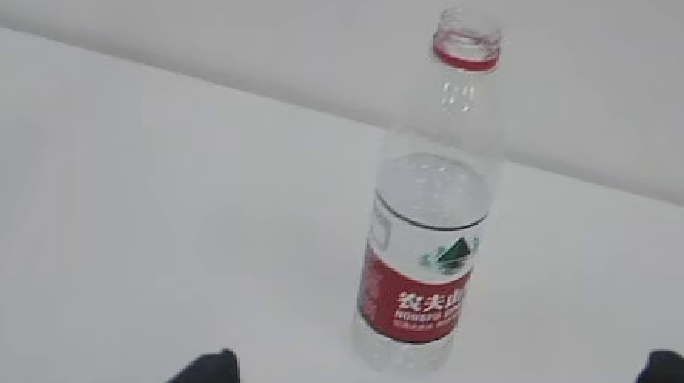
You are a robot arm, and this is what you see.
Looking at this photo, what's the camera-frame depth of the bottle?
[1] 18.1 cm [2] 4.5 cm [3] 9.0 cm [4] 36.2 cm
4
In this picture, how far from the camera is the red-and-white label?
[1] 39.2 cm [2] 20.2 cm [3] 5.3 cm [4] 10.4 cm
1
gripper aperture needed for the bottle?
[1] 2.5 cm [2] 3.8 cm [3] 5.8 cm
3
